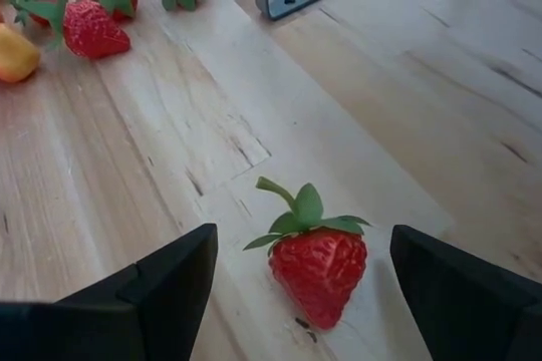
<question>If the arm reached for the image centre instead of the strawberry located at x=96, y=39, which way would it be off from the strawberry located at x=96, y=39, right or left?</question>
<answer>right</answer>
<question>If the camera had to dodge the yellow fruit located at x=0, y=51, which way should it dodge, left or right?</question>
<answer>right</answer>
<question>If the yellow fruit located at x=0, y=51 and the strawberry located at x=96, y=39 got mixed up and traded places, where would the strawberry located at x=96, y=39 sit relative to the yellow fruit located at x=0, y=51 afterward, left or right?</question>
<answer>left</answer>
